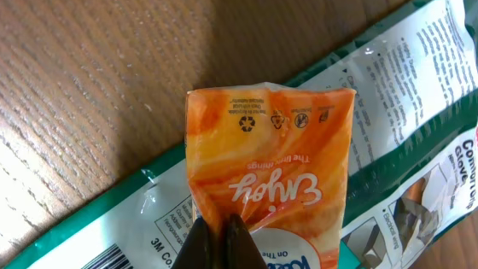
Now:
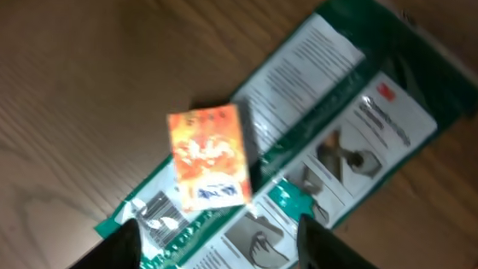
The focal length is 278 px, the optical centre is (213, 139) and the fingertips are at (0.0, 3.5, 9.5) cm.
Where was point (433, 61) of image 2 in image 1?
out of view
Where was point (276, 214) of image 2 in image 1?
out of view
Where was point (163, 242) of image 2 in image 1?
out of view
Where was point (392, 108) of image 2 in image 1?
out of view
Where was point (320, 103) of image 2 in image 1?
[422, 133]
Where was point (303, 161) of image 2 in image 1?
[375, 219]
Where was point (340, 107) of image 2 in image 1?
[440, 146]
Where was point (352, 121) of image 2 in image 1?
[444, 169]
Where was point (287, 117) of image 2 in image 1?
[377, 143]
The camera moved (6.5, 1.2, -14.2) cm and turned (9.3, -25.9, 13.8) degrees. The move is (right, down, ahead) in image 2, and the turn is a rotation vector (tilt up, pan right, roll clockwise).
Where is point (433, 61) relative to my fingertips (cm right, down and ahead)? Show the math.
Same point in image 1: out of view, so can't triangulate
Depth by eye ≈ 21.7 cm
Right of the camera ≈ 17.4 cm
Down from the camera ≈ -6.2 cm
Offset = (right, down, depth) − fingertips = (17.4, -6.2, 21.7) − (0.0, 3.5, 9.5) = (17.4, -9.7, 12.2) cm
Between the fingers? no
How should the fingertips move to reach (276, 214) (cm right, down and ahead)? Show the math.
Same point in image 1: out of view, so can't triangulate
Depth by eye ≈ 22.1 cm
Right of the camera = (x − centre x) × depth / focal length = (276 − 213) × 22.1 / 278 = 5.0 cm
Down from the camera = (y − centre y) × depth / focal length = (214 − 139) × 22.1 / 278 = 6.0 cm
Offset = (right, down, depth) − fingertips = (5.0, 6.0, 22.1) − (0.0, 3.5, 9.5) = (5.0, 2.5, 12.6) cm
Between the fingers? no
